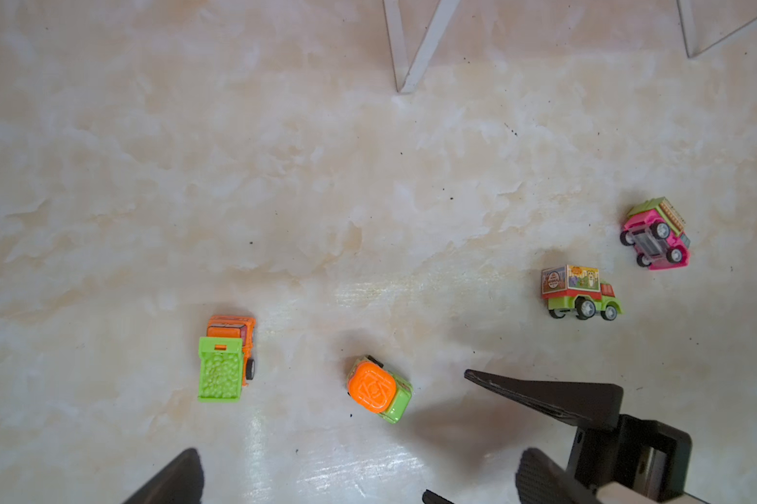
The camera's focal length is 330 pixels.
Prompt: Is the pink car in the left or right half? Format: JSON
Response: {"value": "right"}

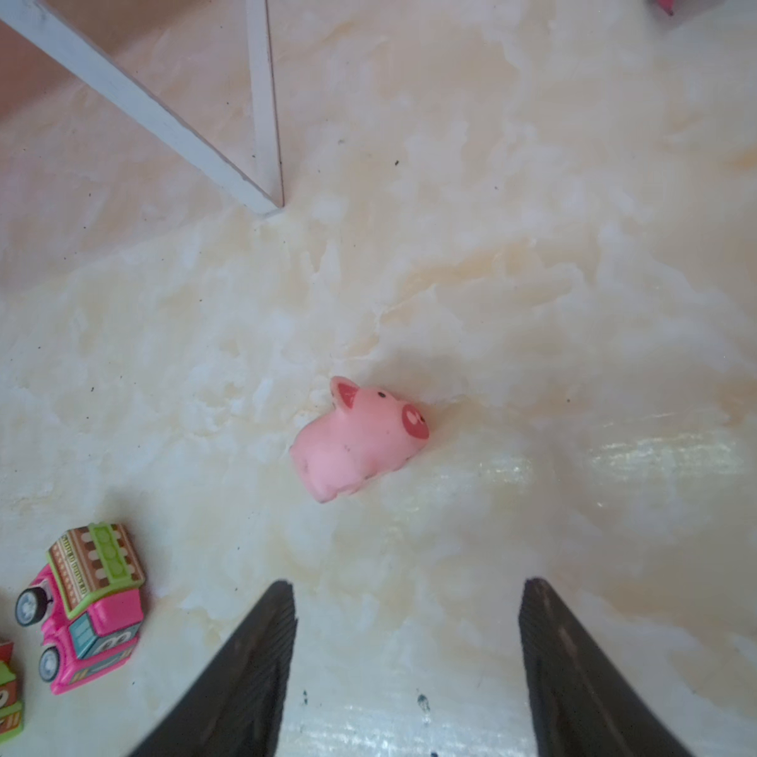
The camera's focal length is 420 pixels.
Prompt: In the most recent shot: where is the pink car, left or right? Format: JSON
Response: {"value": "left"}

